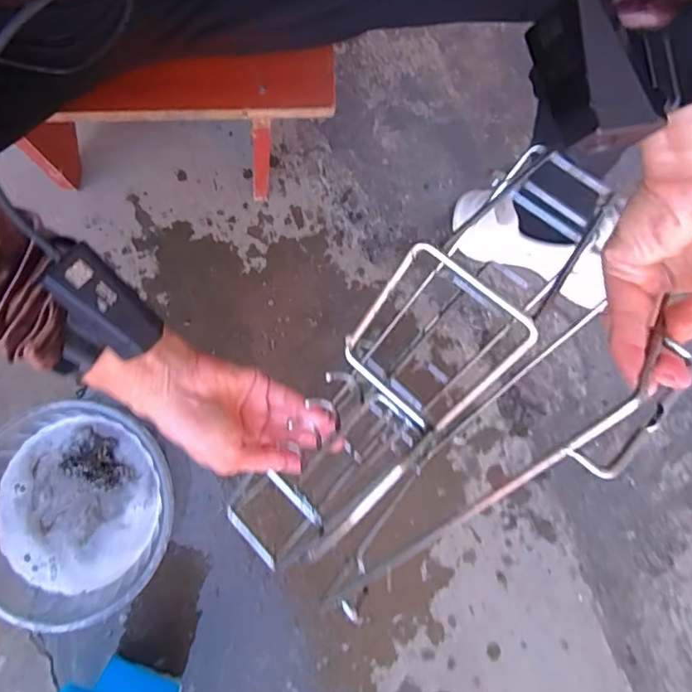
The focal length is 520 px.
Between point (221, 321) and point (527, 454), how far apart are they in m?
0.384

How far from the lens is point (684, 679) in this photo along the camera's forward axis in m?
0.693

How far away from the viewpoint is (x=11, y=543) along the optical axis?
541mm

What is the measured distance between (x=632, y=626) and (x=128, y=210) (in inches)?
29.04

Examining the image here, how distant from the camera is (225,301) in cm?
61.9

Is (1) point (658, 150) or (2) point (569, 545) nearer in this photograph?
(1) point (658, 150)

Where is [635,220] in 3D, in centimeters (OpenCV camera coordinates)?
(13.1, -6.3, 26.2)

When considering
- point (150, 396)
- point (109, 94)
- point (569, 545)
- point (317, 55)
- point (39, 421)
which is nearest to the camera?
point (150, 396)

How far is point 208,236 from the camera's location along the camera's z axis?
0.620 m

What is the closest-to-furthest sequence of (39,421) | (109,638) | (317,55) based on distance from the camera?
(317,55) < (39,421) < (109,638)

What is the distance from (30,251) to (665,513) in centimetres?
71.1

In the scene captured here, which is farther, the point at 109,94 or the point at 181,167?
the point at 181,167

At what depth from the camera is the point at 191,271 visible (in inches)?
24.16

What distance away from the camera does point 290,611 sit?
620mm

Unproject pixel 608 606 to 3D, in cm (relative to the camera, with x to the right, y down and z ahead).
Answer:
(26.9, 26.6, 67.9)

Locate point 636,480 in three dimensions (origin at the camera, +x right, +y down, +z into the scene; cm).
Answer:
(31.5, 13.7, 69.0)

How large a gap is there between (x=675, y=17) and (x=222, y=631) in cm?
64.9

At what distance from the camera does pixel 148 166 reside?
24.06 inches

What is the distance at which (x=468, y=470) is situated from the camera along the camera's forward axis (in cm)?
65.5

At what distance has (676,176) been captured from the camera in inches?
9.50

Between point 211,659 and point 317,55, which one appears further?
point 211,659

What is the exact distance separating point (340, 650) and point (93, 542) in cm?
28.8

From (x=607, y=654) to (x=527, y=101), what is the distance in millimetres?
639
